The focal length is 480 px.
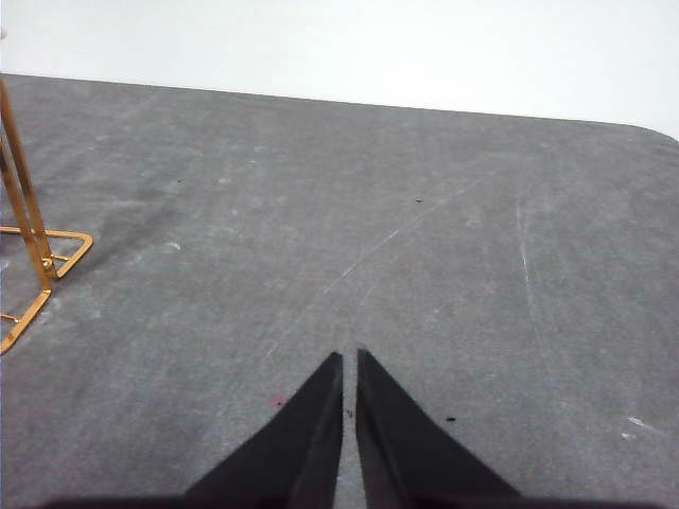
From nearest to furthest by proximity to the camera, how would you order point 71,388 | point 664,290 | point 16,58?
point 71,388 → point 664,290 → point 16,58

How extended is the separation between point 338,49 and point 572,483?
0.567 m

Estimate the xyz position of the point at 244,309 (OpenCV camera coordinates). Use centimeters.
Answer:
(-6.6, 3.6, 30.6)

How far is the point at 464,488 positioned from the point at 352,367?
0.209m

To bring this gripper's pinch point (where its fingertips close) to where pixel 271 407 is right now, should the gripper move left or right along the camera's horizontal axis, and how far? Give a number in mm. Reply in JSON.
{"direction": "left", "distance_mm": 41}

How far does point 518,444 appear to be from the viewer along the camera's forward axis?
0.239 meters

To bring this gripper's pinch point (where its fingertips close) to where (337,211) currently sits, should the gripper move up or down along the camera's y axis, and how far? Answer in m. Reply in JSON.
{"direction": "up", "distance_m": 0.066}

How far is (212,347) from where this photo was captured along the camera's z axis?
0.277m

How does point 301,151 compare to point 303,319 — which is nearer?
point 303,319

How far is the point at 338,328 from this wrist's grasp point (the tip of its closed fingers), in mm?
176

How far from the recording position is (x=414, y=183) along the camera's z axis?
0.475 m

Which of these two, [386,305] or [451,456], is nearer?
[451,456]

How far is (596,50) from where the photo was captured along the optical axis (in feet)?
2.031

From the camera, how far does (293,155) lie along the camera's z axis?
51.2cm

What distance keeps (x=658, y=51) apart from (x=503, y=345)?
0.542m

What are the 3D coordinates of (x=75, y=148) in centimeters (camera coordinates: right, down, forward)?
(-27.3, -10.4, 48.2)

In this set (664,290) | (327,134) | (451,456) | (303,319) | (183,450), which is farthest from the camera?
(327,134)

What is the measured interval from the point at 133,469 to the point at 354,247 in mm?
215

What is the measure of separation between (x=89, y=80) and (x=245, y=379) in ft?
1.955

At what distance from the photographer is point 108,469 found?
0.213m

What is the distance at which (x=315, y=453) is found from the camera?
0.079 metres

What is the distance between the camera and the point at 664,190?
0.510 meters

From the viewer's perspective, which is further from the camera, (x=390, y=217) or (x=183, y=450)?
(x=390, y=217)

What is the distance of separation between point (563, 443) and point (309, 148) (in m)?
0.388

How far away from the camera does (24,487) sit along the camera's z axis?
20.3 cm

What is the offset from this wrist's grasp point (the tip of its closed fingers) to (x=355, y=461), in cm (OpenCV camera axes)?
(0.3, 6.8, 10.1)

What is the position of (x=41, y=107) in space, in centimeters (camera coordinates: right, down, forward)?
(-36.3, -17.3, 57.0)
